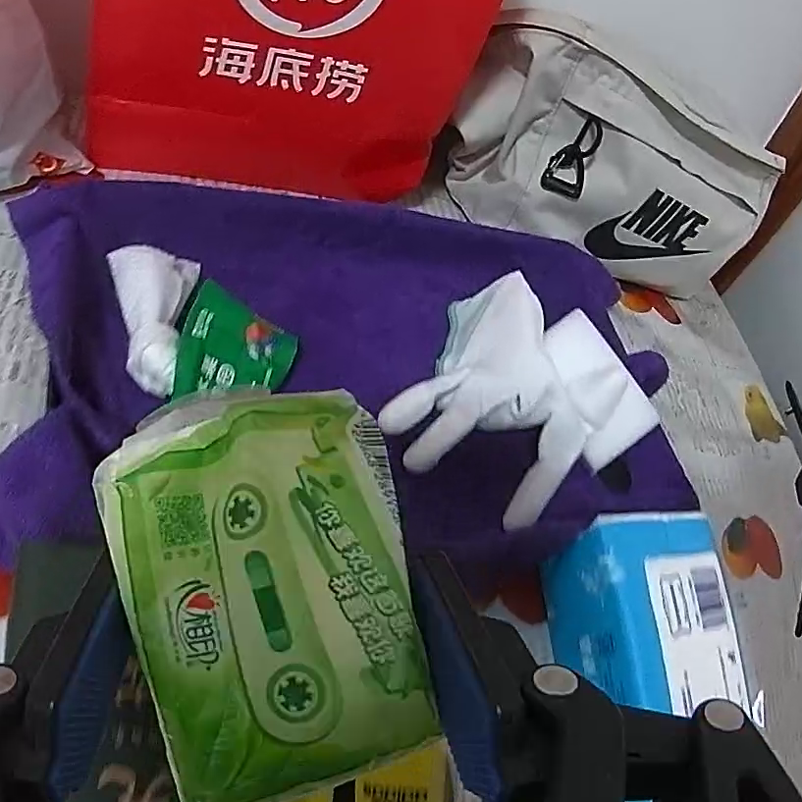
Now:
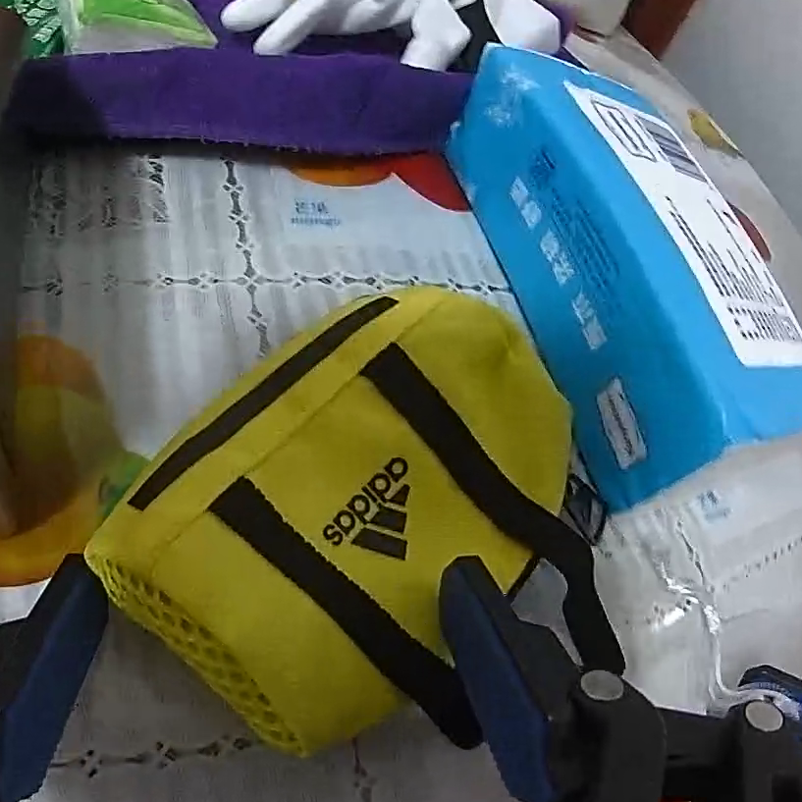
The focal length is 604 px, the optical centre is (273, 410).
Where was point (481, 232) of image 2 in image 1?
[550, 643]
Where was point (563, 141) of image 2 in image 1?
[626, 632]
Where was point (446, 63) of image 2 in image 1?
[558, 485]
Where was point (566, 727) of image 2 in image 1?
on the gripper
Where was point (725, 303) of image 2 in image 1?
hidden
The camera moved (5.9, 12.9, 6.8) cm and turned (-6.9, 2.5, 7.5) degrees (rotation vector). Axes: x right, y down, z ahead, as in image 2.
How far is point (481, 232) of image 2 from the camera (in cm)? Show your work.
Match in image 1: (550, 643)
Lens distortion: too large to triangulate
Estimated depth: about 20.6 cm
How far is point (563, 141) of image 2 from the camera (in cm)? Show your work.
Match in image 1: (626, 632)
Lens distortion: too large to triangulate
Estimated depth: about 15.2 cm
